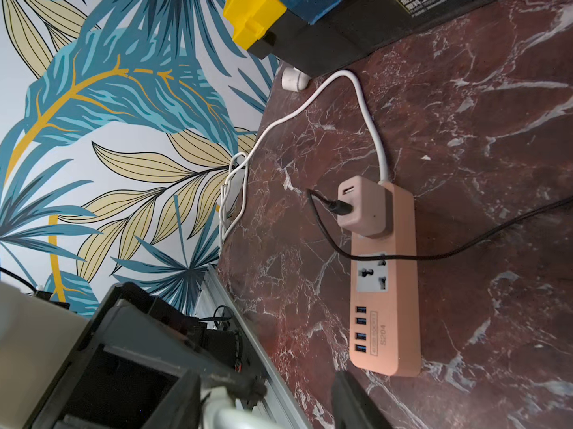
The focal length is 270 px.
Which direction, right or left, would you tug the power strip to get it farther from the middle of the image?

right

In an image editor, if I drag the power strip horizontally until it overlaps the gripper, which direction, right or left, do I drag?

left

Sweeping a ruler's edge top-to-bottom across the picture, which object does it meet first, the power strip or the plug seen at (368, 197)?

the plug

